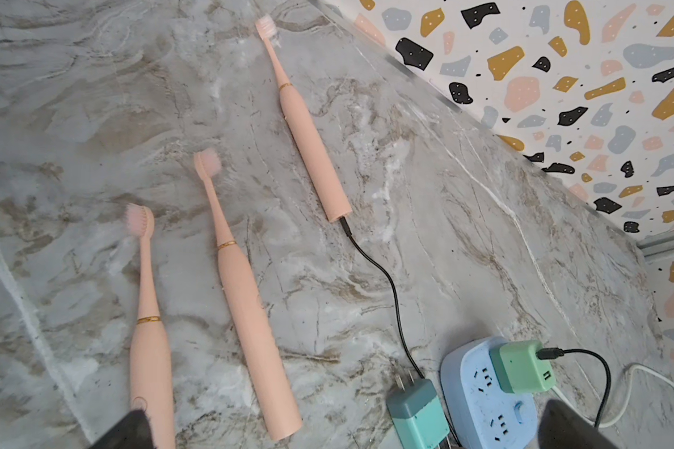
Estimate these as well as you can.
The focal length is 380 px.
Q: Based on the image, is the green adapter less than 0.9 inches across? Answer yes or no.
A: no
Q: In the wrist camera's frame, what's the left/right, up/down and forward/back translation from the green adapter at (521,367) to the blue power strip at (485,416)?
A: left by 1.3 inches / down by 1.7 inches / back by 0.0 inches
